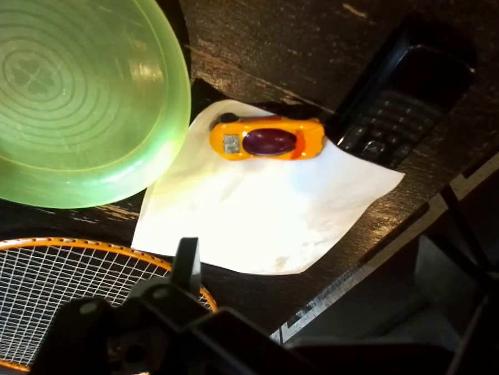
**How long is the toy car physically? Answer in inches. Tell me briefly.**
Probably 2.9 in.

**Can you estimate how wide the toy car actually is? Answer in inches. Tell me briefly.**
That'd be about 1.1 in.

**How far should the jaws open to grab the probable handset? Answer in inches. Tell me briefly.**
That'd be about 2.2 in.

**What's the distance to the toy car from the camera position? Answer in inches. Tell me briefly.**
Estimated at 10.3 in.

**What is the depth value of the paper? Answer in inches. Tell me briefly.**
I'd say 12.8 in.

